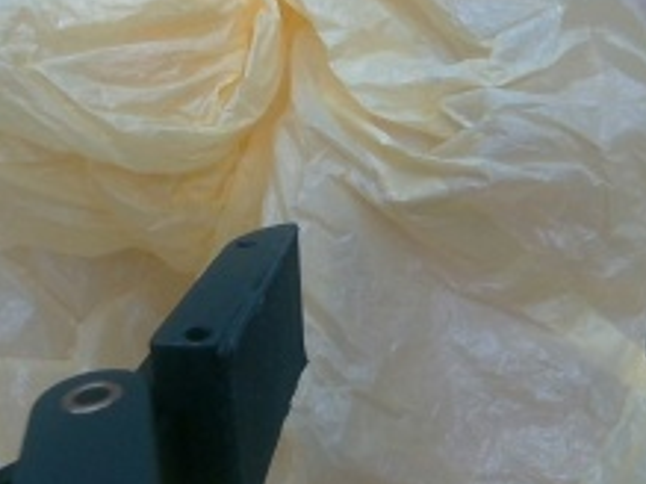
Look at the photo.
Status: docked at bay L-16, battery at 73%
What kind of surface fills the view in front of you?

It is a thin, wrinkled, pale yellow sheet that looks like plastic.

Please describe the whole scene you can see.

Most of the view is filled by crumpled, shiny, pale yellow material that looks like thin plastic, with folds gathering near the top. A dark, blocky part with small holes, probably my gripper, reaches in from the lower left. Nothing else stands out clearly.

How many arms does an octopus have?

An octopus has eight arms.

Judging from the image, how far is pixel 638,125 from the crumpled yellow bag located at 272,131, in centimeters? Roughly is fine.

About 8 cm

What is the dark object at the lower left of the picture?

Probably part of my gripper

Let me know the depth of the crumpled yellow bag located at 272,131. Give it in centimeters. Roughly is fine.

About 15 cm

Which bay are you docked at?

Bay L-16

